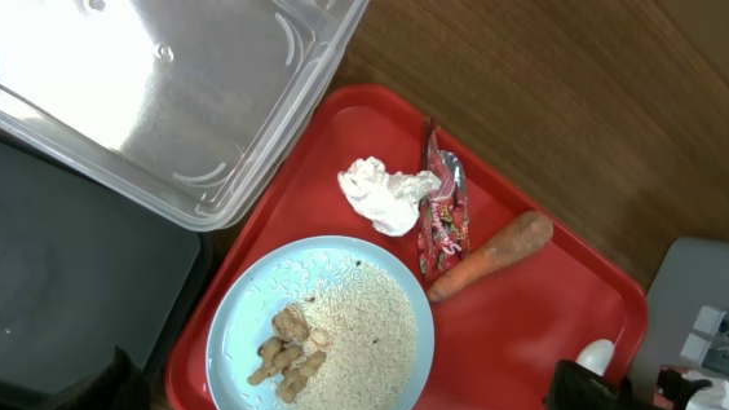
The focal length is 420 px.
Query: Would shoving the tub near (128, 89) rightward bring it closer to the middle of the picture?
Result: yes
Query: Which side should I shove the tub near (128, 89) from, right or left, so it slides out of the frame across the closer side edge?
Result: right
